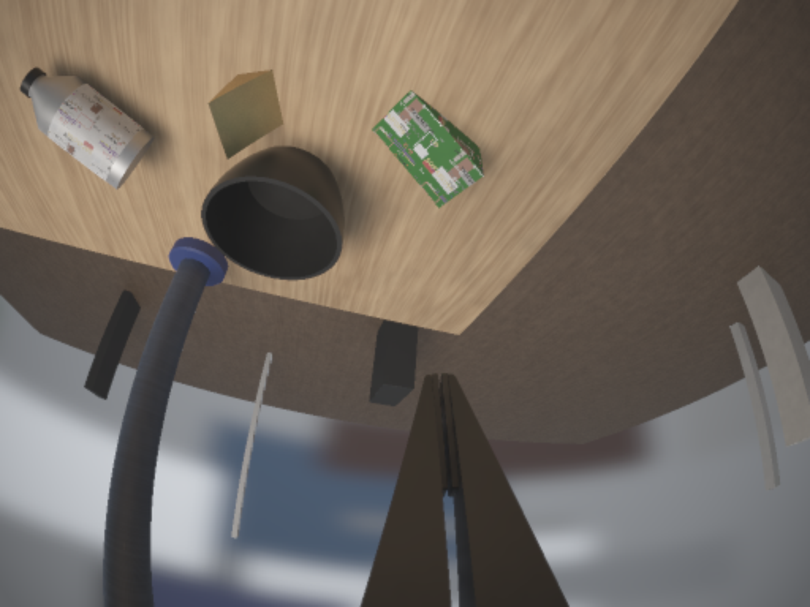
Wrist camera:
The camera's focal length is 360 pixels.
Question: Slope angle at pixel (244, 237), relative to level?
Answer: 78°

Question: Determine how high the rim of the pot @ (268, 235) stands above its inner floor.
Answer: 7 centimeters

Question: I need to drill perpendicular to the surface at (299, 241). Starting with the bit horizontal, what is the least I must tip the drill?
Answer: 18°

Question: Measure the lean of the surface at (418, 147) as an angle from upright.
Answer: 62°

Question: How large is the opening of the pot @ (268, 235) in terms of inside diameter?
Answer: 13 centimeters

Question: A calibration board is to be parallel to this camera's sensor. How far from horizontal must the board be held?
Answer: 57°

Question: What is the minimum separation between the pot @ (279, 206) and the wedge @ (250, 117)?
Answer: 1 centimeter

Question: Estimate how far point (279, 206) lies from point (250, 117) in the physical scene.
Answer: 13 centimeters

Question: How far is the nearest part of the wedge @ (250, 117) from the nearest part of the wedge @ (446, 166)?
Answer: 8 centimeters

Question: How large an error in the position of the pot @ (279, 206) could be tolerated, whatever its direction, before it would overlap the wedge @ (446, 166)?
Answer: 6 centimeters

